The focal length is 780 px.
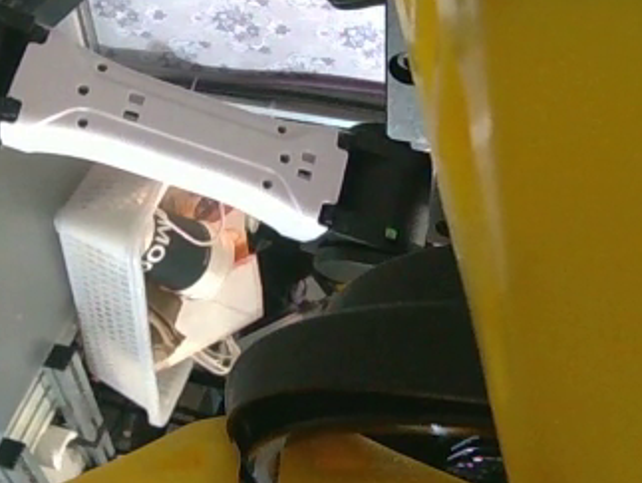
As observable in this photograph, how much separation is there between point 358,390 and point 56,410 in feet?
2.991

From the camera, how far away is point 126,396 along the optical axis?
98.4 centimetres

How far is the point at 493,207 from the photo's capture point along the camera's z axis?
0.044m

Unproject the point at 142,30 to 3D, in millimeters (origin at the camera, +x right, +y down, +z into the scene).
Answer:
(-188, -221, 792)

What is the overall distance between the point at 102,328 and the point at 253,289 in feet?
0.596

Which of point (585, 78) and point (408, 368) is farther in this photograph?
point (408, 368)

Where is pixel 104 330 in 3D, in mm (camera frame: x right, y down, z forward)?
(-247, 102, 882)

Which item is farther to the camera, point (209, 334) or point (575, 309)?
point (209, 334)

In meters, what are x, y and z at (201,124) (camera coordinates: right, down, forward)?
(-0.070, -0.068, 0.446)

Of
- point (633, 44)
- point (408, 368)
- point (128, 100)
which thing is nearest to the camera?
point (633, 44)

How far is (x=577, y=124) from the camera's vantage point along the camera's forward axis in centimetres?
4.2

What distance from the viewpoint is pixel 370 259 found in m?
0.465

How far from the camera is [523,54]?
0.138ft

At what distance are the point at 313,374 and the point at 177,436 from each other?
1.9 centimetres

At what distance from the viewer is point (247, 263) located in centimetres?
91.3

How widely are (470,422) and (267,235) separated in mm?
849

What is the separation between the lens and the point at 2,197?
2.284 ft

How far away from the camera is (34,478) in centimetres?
86.9

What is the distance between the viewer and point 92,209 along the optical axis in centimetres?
79.2

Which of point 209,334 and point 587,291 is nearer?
point 587,291

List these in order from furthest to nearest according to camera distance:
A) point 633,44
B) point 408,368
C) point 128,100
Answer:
point 128,100, point 408,368, point 633,44

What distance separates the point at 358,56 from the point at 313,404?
2.337 ft
